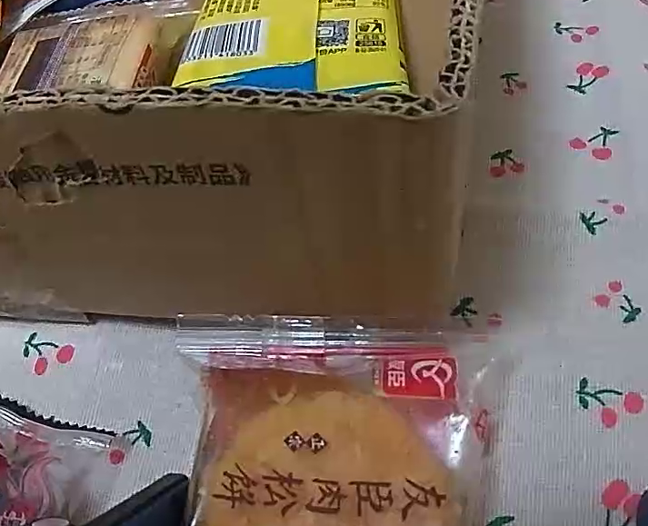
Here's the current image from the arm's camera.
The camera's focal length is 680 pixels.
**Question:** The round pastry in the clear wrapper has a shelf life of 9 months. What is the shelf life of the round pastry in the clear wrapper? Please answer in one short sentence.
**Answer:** Its shelf life is 9 months.

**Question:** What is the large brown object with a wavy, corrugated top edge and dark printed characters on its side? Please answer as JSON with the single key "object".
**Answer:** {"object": "cardboard box"}

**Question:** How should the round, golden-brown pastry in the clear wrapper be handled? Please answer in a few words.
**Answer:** Gently, to avoid crushing it.

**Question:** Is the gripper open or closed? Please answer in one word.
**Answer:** Open

**Question:** Who is nearer to the camera, the cardboard box at [98, 214] or the spot at pixel [485, 316]?
**Answer:** the cardboard box at [98, 214]

